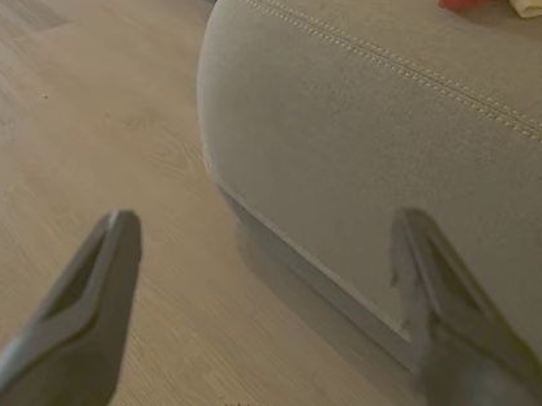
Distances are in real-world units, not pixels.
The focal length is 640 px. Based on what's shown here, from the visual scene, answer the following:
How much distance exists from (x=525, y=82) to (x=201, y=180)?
0.538 meters

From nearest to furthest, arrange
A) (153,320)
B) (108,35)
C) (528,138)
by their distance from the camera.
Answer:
(528,138), (153,320), (108,35)

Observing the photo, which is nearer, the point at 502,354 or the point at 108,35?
the point at 502,354

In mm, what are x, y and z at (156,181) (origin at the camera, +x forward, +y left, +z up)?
(880, 158, 30)

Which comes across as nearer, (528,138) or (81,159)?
(528,138)

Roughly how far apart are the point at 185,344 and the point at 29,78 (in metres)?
0.644

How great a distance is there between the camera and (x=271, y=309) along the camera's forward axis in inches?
27.87

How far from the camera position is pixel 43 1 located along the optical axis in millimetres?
1336

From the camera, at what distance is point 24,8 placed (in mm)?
1315

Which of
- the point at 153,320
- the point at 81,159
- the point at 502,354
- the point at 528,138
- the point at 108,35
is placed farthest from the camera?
the point at 108,35

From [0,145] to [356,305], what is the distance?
0.613 metres

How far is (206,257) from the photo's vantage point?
76.9 cm

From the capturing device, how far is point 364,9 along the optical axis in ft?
1.652

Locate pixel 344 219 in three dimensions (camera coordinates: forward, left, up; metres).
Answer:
(0.541, -0.061, -0.014)

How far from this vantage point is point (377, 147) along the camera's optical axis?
0.483 metres

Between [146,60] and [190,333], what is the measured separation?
621 millimetres

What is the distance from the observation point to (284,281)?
73.5cm

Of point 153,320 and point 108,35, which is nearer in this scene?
point 153,320

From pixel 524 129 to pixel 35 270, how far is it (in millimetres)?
570

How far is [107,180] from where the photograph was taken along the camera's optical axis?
879mm

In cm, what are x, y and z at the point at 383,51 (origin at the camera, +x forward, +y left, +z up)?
(47.5, -8.5, 11.5)

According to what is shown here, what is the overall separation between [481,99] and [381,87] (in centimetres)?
7.9

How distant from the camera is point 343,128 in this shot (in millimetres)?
506
